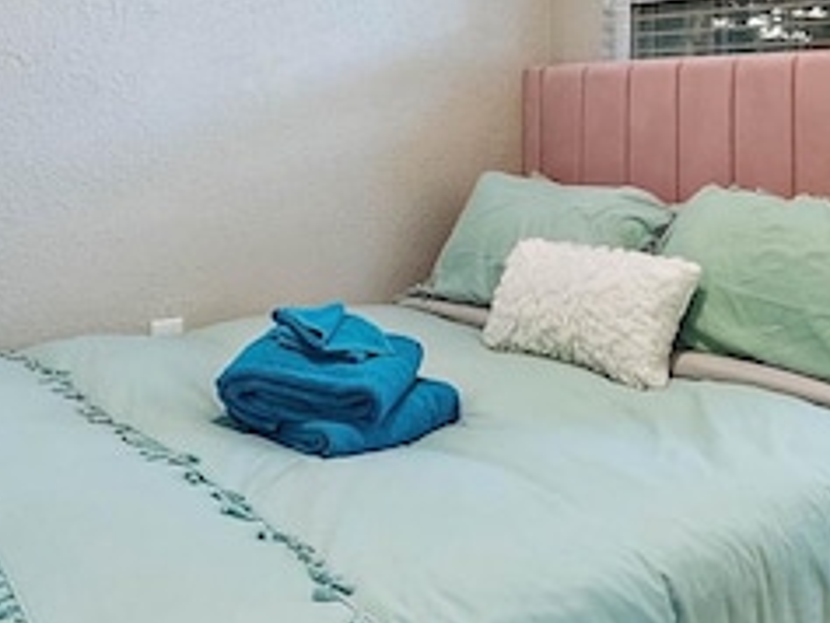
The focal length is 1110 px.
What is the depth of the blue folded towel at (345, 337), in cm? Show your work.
Edge pixels: (277, 330), (411, 339)
True size ≈ 24.0 cm
Size in pixels = √((411 - 277)² + (339 - 330)²) = 134 px
Distance from the camera = focal length × true size / size in pixels = 1110 × 24.0 / 134 = 198.8 cm
